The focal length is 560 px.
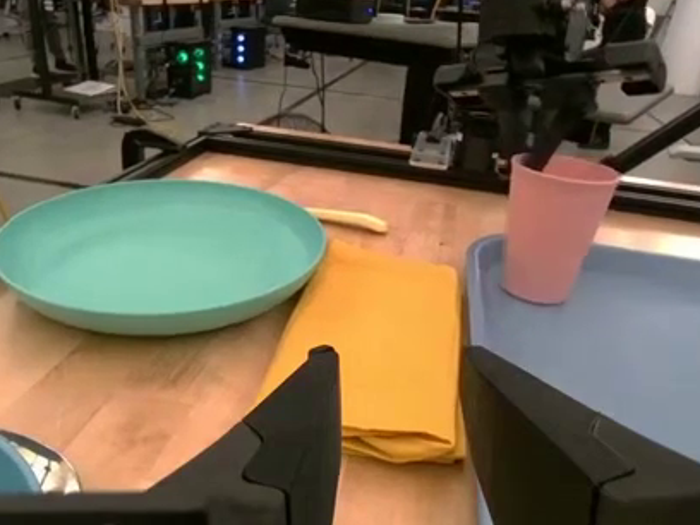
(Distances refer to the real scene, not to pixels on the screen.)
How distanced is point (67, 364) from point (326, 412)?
0.315m

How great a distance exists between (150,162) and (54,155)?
2976 millimetres

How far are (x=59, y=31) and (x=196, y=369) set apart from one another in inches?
178.95

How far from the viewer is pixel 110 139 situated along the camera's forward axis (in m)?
3.550

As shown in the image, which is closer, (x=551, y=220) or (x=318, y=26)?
(x=551, y=220)

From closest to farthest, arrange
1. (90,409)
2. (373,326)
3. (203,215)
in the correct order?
(90,409) < (373,326) < (203,215)

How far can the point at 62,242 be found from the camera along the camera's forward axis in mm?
456

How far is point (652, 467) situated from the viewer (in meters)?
0.061

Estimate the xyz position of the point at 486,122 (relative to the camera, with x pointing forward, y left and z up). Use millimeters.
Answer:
(705, -172, 176)

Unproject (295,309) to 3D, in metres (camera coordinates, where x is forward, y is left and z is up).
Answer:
(0.403, 0.039, -0.034)

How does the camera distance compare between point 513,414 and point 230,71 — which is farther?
point 230,71

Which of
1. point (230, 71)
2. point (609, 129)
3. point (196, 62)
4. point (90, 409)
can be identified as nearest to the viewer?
point (90, 409)

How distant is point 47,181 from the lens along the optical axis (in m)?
2.853

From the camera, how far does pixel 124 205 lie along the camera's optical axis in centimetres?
51.2

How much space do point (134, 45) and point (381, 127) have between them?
2.022 m

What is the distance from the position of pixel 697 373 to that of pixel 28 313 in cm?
47.5

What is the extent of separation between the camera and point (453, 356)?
14.23 inches

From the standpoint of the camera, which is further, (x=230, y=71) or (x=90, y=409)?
(x=230, y=71)

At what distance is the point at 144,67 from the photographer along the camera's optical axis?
14.022ft

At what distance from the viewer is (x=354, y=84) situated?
192.42 inches

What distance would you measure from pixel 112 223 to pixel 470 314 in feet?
1.063

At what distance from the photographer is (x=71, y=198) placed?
48.3 centimetres

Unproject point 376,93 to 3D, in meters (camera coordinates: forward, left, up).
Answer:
(4.833, -0.228, 1.462)
